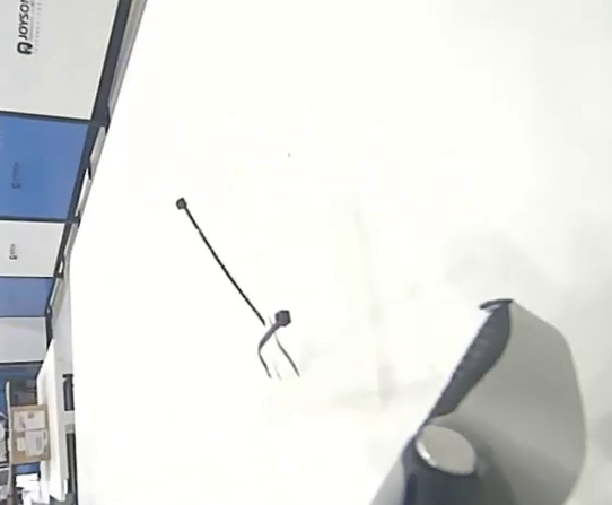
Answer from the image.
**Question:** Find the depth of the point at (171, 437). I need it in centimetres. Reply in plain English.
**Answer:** The point at (171, 437) lies at roughly 42.8 cm from the camera.

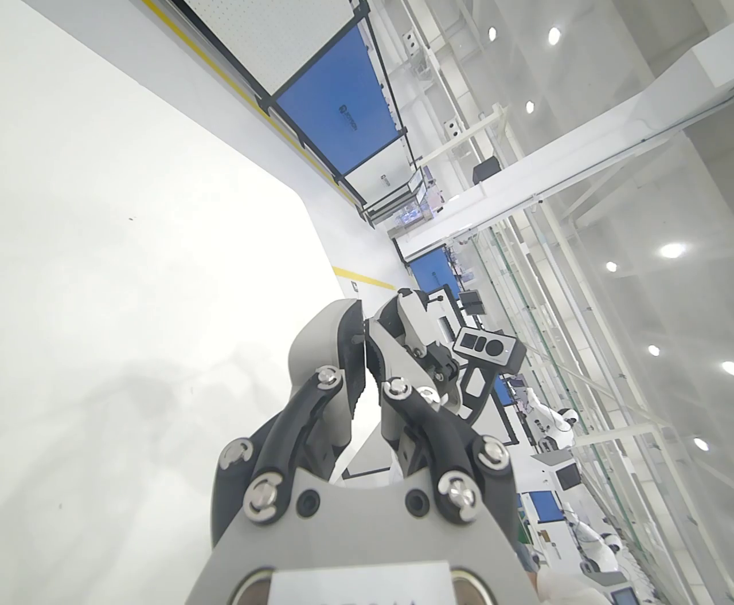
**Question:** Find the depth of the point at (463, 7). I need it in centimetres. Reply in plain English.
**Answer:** The point at (463, 7) lies at roughly 349.5 cm from the camera.

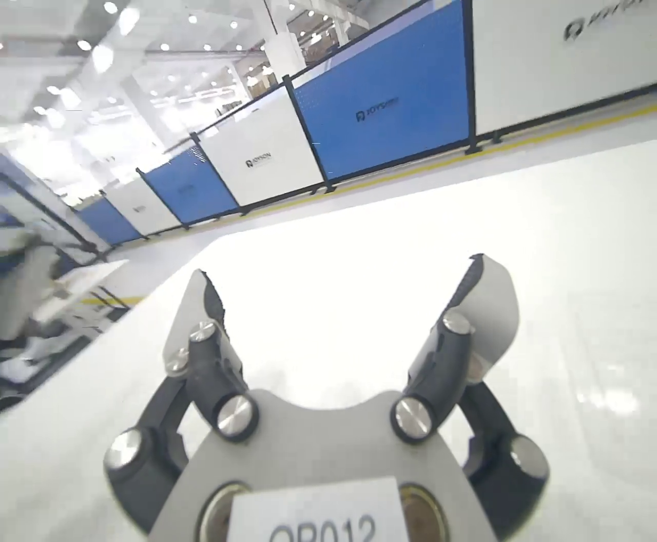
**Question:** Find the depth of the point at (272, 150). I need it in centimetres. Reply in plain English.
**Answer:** The point at (272, 150) lies at roughly 208.9 cm from the camera.

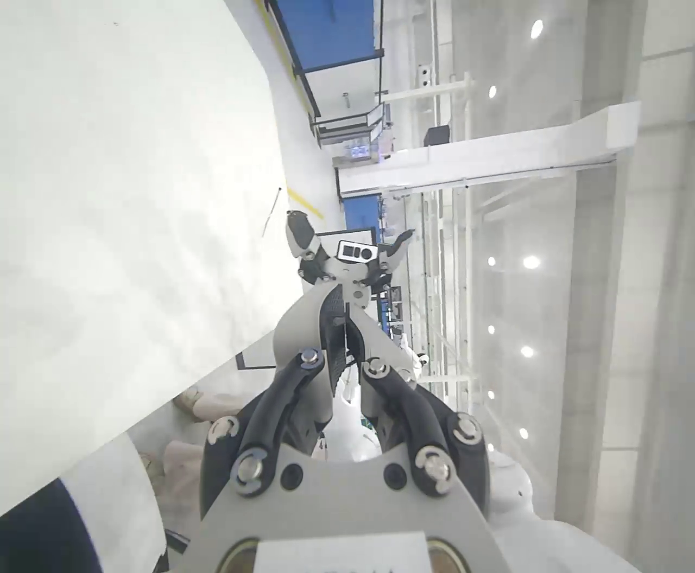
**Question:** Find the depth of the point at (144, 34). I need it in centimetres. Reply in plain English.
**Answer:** The point at (144, 34) lies at roughly 25.4 cm from the camera.

